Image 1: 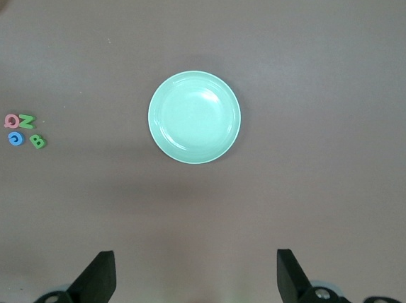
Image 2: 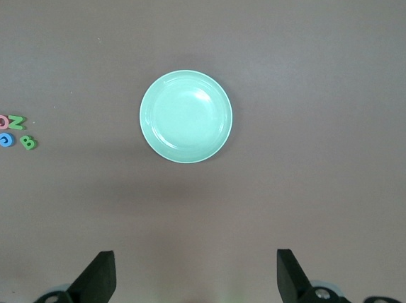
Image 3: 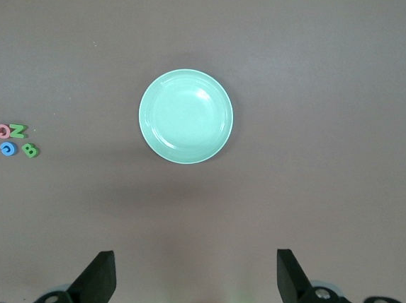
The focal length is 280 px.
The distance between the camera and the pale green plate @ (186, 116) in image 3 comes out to 23.4 in.
